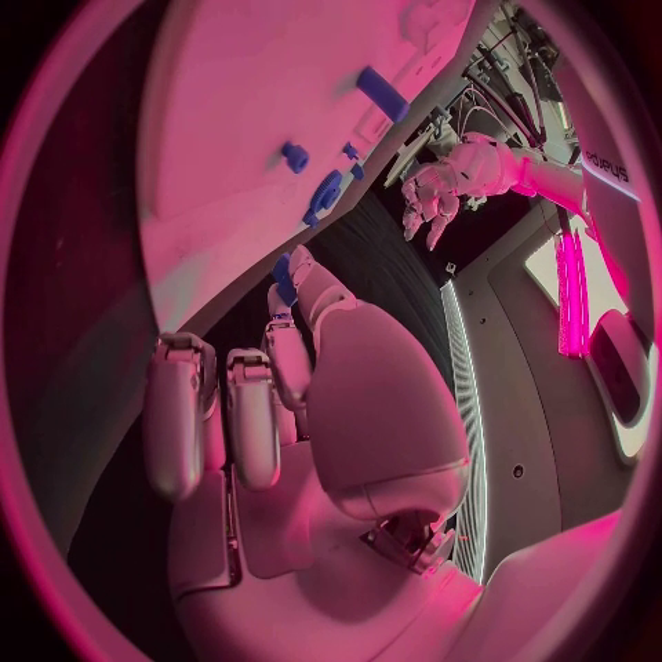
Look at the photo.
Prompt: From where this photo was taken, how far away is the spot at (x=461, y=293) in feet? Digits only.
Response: 7.4

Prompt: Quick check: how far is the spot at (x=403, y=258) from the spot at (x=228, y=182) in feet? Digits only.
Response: 7.3

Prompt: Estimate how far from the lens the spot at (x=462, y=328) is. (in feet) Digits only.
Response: 6.4

